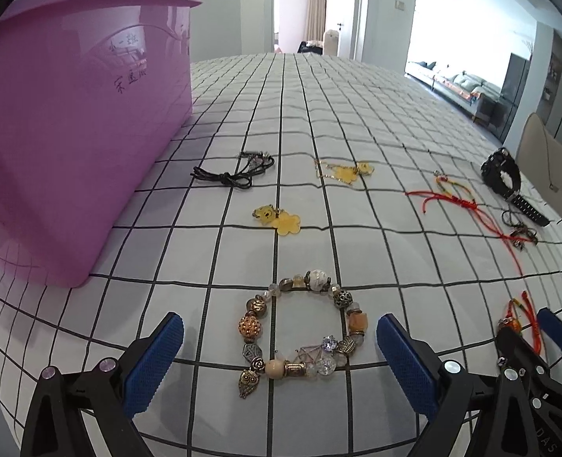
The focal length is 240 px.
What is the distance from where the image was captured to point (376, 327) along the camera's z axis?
0.119 metres

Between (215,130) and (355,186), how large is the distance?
18.4 cm

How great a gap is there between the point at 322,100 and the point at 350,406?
16.14 inches

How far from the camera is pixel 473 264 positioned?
0.147 meters

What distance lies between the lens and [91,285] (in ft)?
0.431

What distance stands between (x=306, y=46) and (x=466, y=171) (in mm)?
4693

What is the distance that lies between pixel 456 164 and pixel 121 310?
0.388 m

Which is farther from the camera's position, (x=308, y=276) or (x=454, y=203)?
(x=454, y=203)

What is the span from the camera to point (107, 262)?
0.145 metres

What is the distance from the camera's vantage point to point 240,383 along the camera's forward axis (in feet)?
0.324

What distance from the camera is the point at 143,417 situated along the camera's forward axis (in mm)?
81

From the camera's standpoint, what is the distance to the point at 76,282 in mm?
123

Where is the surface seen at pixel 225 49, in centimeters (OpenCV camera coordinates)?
(-37.2, -122.2, 127.6)

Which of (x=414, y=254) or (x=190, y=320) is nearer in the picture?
(x=190, y=320)

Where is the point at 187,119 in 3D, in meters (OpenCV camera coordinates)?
(-0.132, -0.157, 0.302)

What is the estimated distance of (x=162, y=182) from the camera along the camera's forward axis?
0.207m

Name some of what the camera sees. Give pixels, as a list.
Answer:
- pink tub [63,121]
- beaded bracelet [303,330]

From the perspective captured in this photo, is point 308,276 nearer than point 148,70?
Yes
